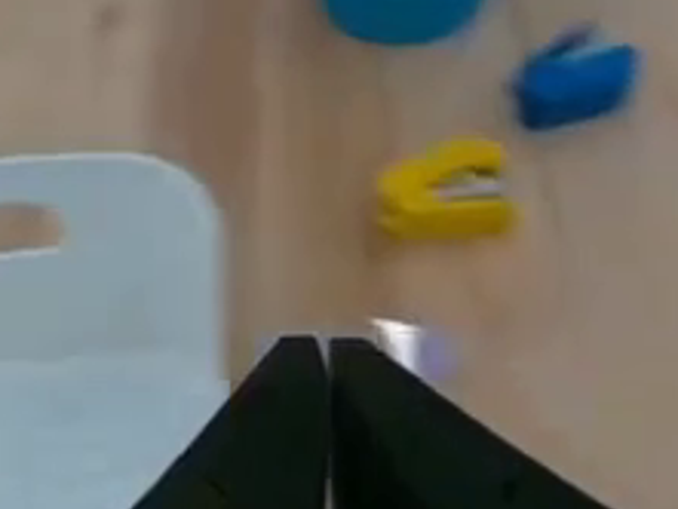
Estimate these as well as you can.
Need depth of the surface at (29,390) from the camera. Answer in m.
~0.274 meters
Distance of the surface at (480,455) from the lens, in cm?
~7.9 centimeters
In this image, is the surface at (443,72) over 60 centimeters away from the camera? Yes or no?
No
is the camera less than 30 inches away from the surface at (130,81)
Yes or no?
Yes
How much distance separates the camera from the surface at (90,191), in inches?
~8.8 inches
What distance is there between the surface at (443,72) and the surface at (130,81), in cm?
~10.9 centimeters
